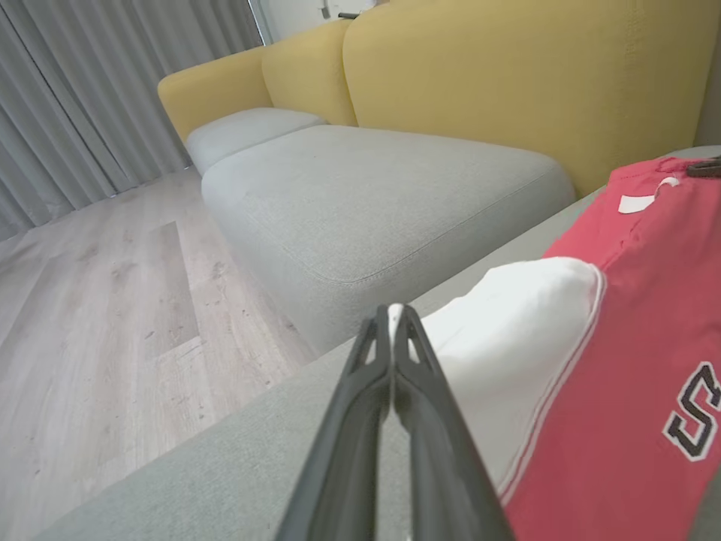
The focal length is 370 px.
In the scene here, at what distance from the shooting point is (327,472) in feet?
0.19

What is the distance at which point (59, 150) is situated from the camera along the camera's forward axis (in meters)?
2.83

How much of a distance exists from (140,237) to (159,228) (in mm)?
106

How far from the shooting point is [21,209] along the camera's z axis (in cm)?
286.4

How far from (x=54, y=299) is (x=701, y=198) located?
2111 millimetres

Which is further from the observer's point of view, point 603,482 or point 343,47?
point 343,47

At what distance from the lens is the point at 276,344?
0.98 meters

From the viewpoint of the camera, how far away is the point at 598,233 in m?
0.34

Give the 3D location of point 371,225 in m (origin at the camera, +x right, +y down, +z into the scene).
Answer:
(0.019, -0.073, 0.604)

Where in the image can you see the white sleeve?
[511,329]

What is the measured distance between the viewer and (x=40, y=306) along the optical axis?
1.61 m

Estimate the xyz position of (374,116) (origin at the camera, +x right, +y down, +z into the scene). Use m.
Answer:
(0.053, -0.570, 1.373)

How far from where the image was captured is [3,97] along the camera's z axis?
259.7cm

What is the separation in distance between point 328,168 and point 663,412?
2.603ft

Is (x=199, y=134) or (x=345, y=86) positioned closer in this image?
(x=345, y=86)

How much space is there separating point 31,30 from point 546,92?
3.40 m

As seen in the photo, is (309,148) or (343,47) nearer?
(309,148)

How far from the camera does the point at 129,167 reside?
3084 millimetres
